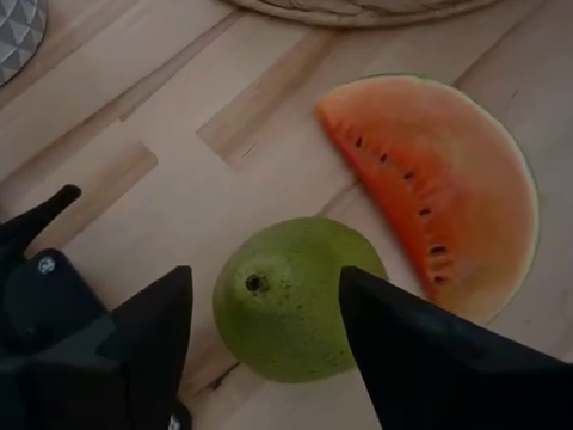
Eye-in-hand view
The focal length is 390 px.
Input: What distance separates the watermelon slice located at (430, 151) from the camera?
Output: That's 200mm.
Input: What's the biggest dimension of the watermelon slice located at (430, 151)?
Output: I'd put the watermelon slice located at (430, 151) at 126mm.
